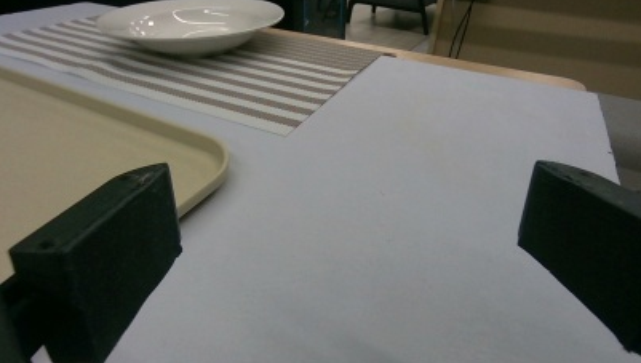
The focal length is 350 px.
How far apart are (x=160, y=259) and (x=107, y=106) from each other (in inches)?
9.48

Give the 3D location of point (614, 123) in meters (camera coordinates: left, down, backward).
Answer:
(-1.579, -0.309, -1.831)

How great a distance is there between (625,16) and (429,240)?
4.937 ft

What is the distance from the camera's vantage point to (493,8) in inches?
51.96

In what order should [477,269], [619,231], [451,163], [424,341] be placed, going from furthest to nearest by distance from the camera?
[451,163], [477,269], [424,341], [619,231]

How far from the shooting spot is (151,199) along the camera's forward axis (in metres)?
0.076

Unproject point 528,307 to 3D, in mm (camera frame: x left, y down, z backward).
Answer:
(-90, 55, -148)

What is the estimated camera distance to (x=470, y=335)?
13.9 cm

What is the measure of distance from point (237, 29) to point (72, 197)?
1.085ft

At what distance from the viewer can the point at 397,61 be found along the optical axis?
399 mm

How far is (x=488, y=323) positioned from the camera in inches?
5.62

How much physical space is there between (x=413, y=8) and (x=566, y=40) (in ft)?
6.784

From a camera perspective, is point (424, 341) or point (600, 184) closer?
point (600, 184)

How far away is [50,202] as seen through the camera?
0.641 feet

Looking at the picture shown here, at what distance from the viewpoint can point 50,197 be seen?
0.652 feet

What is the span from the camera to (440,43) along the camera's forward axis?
1476mm

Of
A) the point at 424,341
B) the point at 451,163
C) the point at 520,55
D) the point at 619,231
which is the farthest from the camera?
the point at 520,55

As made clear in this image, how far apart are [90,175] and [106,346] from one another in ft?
0.621

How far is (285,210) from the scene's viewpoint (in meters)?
0.198

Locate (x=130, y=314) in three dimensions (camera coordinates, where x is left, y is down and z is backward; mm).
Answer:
(37, 26, -69)

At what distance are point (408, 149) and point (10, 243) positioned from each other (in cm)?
23.5

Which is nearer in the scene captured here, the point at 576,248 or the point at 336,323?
the point at 576,248

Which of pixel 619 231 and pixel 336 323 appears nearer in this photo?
pixel 619 231
